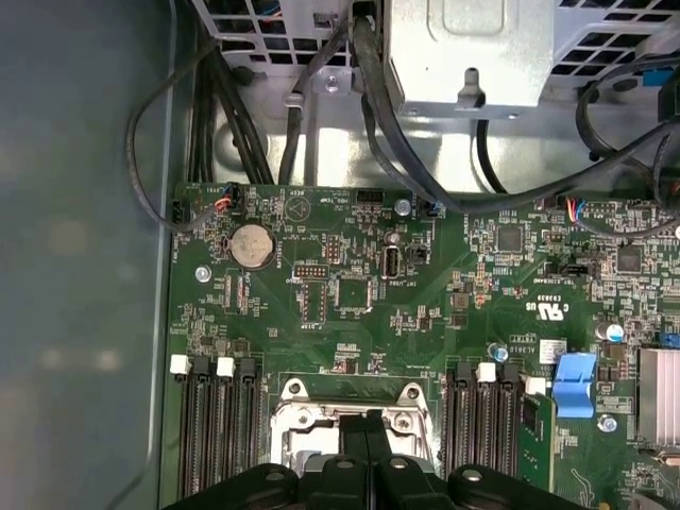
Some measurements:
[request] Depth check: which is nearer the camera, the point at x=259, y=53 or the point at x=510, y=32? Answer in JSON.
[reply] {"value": "point at x=510, y=32"}
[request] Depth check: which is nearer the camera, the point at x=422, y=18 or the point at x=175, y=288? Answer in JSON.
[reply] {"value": "point at x=422, y=18"}
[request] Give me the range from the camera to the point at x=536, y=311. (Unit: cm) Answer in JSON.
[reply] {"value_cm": 20.0}
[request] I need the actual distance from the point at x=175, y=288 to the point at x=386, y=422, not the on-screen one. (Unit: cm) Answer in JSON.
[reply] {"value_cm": 11.7}
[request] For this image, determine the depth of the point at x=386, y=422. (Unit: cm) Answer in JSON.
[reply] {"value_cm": 19.2}
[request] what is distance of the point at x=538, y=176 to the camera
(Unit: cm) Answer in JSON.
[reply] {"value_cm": 21.7}
